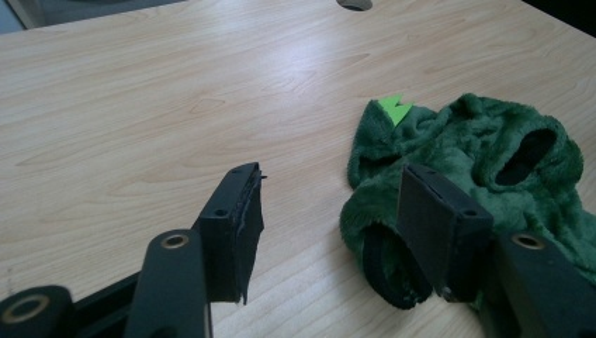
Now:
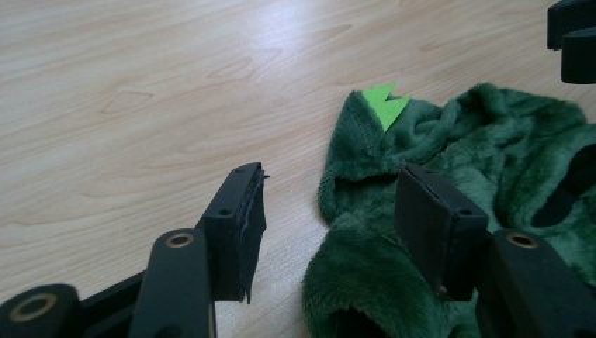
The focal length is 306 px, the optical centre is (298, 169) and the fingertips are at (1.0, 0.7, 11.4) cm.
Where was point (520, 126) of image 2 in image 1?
[493, 121]
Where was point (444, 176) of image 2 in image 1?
[436, 152]
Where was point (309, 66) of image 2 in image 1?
[338, 84]
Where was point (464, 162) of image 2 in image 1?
[451, 144]
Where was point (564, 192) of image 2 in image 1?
[522, 164]
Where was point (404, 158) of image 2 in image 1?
[409, 145]
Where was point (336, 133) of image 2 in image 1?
[359, 128]
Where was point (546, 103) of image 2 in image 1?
[511, 106]
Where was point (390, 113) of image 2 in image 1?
[398, 114]
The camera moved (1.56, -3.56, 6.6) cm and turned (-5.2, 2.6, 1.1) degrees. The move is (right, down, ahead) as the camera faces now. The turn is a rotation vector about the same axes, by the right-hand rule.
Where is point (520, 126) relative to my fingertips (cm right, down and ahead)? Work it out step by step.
Same point in image 1: (493, 121)
Lens distortion: small
Without the rotation = (493, 121) rotated by (5.2, -2.6, -1.1) degrees = (476, 90)
Shift in x = 476 - 520 = -44 px
Pixels from centre = 476 - 298 = 178 px
Depth = (focal length * move right - pixels from centre * move ahead) / shift = (306 * 1.56 - 178 * 6.6) / (-44) = (477.36 - 1174.8) / (-44) = -697.44 / (-44) = 15.9 cm
Right of the camera: about 11.7 cm
Down from the camera: about -2.3 cm
From the fingertips = (right, down, depth) - fingertips = (11.7, -2.3, 15.9) - (1.0, 0.7, 11.4) = (10.7, -3.0, 4.5) cm
Between the fingers? no
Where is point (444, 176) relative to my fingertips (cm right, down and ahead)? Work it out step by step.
Same point in image 1: (436, 152)
Lens distortion: small
Without the rotation = (436, 152) rotated by (5.2, -2.6, -1.1) degrees = (420, 122)
Shift in y = 122 - 176 = -54 px
Pixels from centre = 122 - 169 = -47 px
Depth = (focal length * move down - pixels from centre * move ahead) / shift = (306 * (-3.56) - (-47) * 6.6) / (-54) = (-1089.36 - (-310.2)) / (-54) = -779.16 / (-54) = 14.4 cm
Right of the camera = (x - centre x) * depth / focal length = (444 - 298) * 14.4 / 306 = 6.9 cm
Down from the camera = (y - centre y) * depth / focal length = (176 - 169) * 14.4 / 306 = 0.3 cm
From the fingertips = (right, down, depth) - fingertips = (6.9, 0.3, 14.4) - (1.0, 0.7, 11.4) = (5.9, -0.4, 3.0) cm
Between the fingers? no
